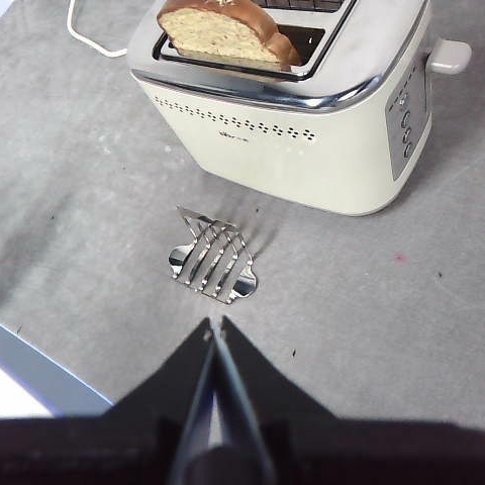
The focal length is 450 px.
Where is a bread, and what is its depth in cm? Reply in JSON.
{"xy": [229, 29], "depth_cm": 33.7}
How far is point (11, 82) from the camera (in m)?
0.858
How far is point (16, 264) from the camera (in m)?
0.639
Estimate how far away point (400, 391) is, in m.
0.387
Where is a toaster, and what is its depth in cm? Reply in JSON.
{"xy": [327, 131], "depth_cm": 34.0}
